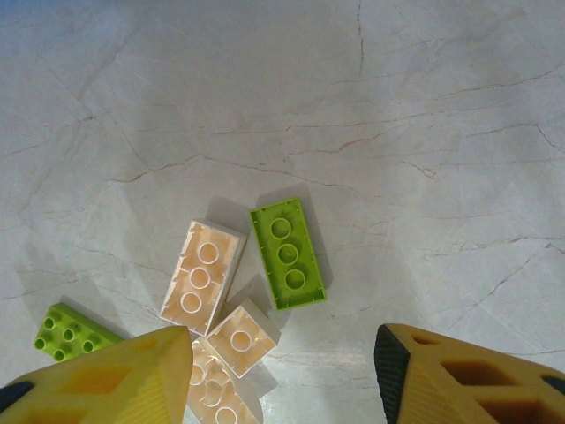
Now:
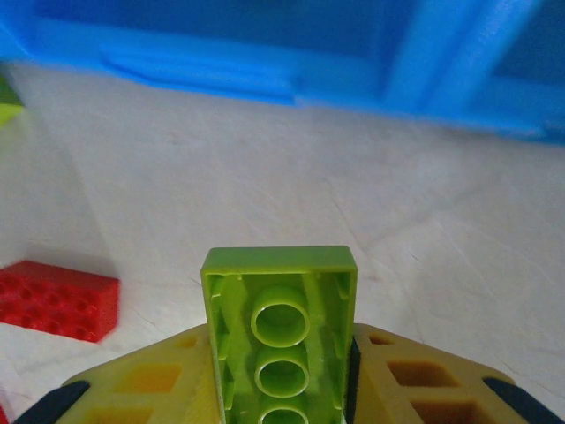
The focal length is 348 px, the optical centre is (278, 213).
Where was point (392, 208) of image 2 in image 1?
[87, 62]
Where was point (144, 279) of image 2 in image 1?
out of view
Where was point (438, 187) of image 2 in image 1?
[112, 36]
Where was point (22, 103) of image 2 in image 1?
out of view
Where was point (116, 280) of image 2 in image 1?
out of view
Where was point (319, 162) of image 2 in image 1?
[33, 46]
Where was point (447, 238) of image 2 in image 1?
[129, 70]
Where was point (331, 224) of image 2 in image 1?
[52, 87]
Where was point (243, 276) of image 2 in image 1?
out of view
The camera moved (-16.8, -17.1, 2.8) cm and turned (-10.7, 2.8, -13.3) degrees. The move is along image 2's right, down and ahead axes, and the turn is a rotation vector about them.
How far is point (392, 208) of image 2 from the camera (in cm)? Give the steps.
Match in image 1: (87, 62)
Lens distortion: small
Corrected for the turn = (87, 62) rotated by (10.7, -2.8, 13.3) degrees = (94, -79)
Shift in x = 94 - 392 = -298 px
Pixels from centre = 94 - 278 = -184 px
Depth = (focal length * move right - pixels from centre * move ahead) / shift = (348 * (-16.8) - (-184) * 2.8) / (-298) = (-5846.4 - (-515.2)) / (-298) = -5331.2 / (-298) = 17.9 cm
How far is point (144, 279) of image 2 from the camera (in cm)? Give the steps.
Match in image 1: out of view, so can't triangulate
Estimated depth ≈ 20.1 cm
